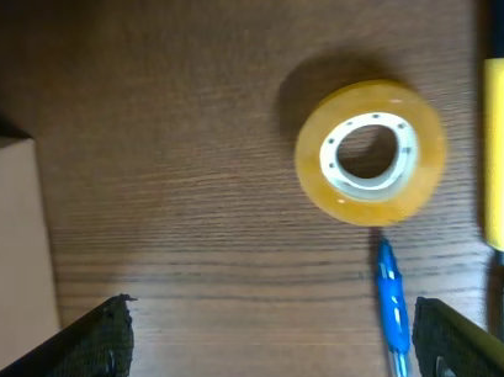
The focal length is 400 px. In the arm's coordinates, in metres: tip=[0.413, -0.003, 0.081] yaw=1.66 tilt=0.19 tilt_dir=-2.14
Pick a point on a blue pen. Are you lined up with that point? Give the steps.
Blue pen: pixel (387, 275)
Where the gripper would land: (307, 188)
Gap right in the image ≈ 0.037 m
Gap up in the image ≈ -0.036 m
Image right, in the arm's axes = (cos(yaw), sin(yaw)) = (cos(1.66), sin(1.66)) = (-0.089, 0.996)
Image up, in the arm's axes = (-sin(yaw), cos(yaw)) = (-0.996, -0.089)
Move = gap right × image right + gap up × image up = 0.037 × (-0.089, 0.996) + (-0.036) × (-0.996, -0.089) = (0.033, 0.040) m
New position = tip + move = (0.413, -0.003) + (0.033, 0.040) = (0.446, 0.037) m
Distance to move = √(0.033² + 0.040²) = 0.052 m
Lined up (within 0.02 m)? 0.052 ≥ 0.02, so no
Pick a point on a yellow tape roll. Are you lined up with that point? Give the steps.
Yellow tape roll: pixel (371, 202)
Where the gripper would land: (307, 188)
Gap right in the image ≈ 0.026 m
Gap up in the image ≈ 0.003 m
Image right, in the arm's axes = (cos(yaw), sin(yaw)) = (cos(1.66), sin(1.66)) = (-0.089, 0.996)
Image up, in the arm's axes = (-sin(yaw), cos(yaw)) = (-0.996, -0.089)
Move = gap right × image right + gap up × image up = 0.026 × (-0.089, 0.996) + 0.003 × (-0.996, -0.089) = (-0.005, 0.026) m
New position = tip + move = (0.413, -0.003) + (-0.005, 0.026) = (0.408, 0.023) m
Distance to move = √((-0.005)² + 0.026²) = 0.026 m
Lined up (within 0.02 m)? 0.026 ≥ 0.02, so no
